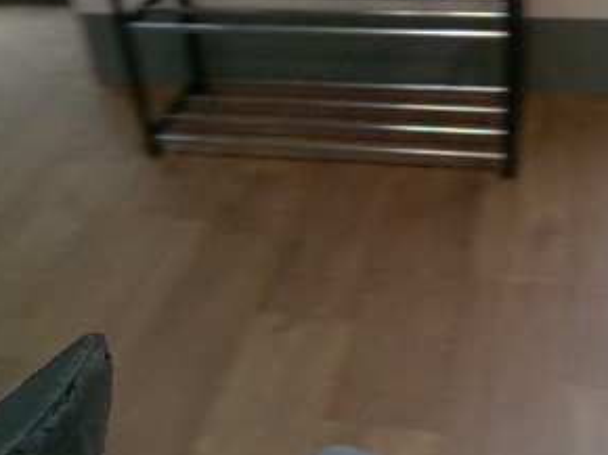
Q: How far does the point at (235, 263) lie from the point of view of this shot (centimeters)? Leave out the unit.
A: 97.9
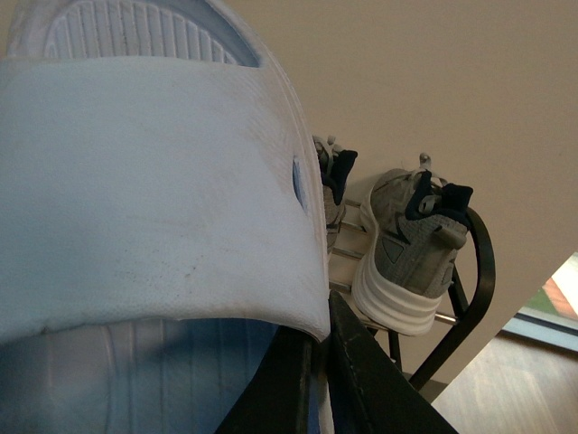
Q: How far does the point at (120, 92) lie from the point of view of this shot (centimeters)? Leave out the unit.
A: 7.7
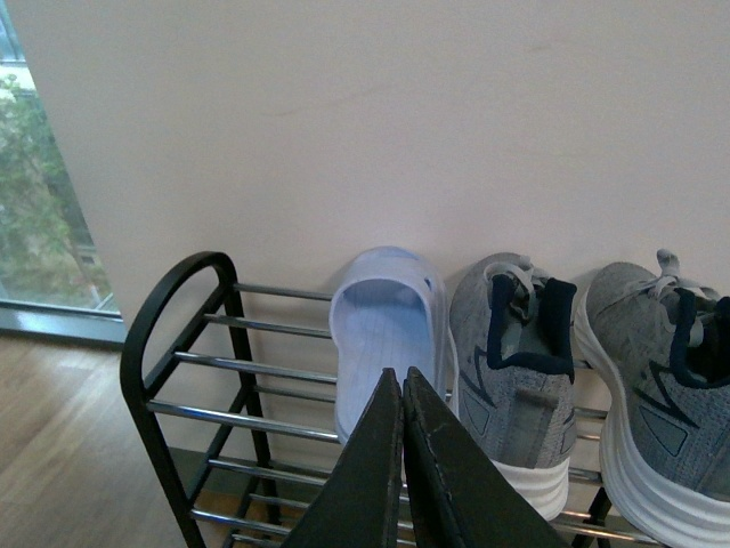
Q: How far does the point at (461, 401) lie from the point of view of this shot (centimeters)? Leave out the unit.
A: 29.9
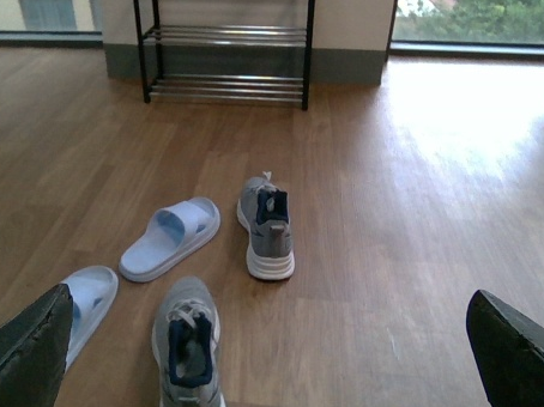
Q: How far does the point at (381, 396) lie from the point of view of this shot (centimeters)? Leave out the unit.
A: 66.6
